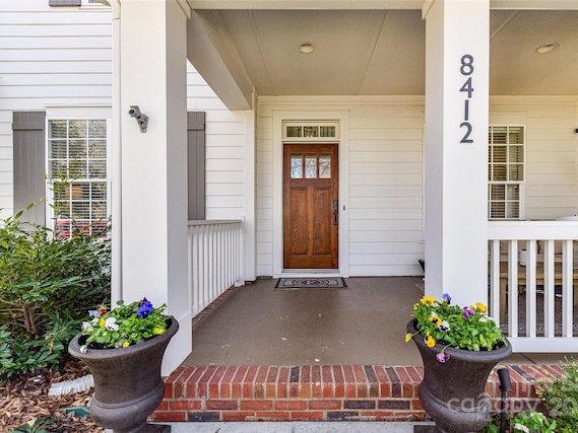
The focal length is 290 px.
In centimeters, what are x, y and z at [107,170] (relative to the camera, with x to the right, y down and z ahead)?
(-223, -56, 372)

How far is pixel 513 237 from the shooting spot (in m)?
1.82

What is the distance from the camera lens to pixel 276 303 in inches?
121

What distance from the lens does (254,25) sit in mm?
2571

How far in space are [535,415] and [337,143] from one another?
363cm

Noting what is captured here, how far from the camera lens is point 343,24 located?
8.31 ft

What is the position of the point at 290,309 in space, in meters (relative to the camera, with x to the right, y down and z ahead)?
(0.02, 0.91, 2.86)

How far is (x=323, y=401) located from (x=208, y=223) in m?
1.86

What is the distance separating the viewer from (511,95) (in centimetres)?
411

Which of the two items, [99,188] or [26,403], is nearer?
[26,403]

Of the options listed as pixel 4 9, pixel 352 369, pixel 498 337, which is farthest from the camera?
pixel 4 9

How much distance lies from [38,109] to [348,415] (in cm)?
477

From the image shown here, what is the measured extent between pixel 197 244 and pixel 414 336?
6.37 ft

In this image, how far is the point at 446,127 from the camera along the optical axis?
1.71m

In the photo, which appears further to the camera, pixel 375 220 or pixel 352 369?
pixel 375 220

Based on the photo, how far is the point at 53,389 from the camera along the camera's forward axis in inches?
75.8

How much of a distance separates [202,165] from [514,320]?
12.0 feet

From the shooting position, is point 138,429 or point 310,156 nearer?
point 138,429

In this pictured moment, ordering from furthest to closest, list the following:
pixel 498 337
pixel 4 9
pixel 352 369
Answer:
pixel 4 9, pixel 352 369, pixel 498 337

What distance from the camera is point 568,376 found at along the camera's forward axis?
1459 mm

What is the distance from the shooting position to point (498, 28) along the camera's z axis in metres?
2.52

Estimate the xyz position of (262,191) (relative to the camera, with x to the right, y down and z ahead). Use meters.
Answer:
(-0.38, -0.37, 4.31)

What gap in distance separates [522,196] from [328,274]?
10.0 feet
